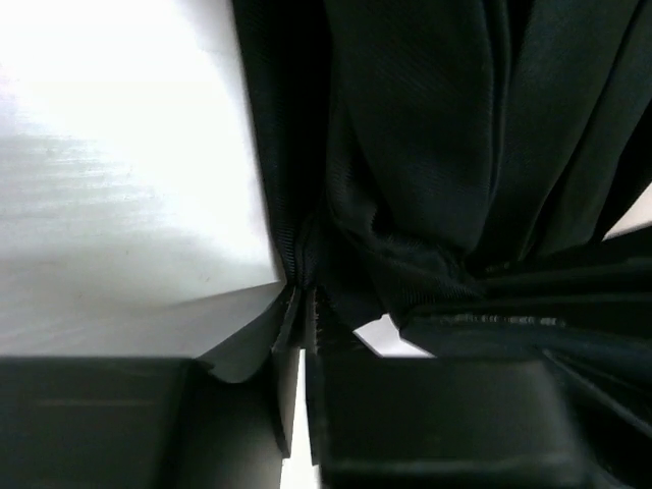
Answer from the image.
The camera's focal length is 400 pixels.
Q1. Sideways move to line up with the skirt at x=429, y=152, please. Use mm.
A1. Something like 37mm to the right.

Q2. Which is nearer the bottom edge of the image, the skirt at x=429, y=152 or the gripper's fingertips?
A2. The gripper's fingertips are nearer the bottom of the image than the skirt at x=429, y=152.

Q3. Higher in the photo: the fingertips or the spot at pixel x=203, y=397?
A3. In the photo, the fingertips appear higher than the spot at pixel x=203, y=397.

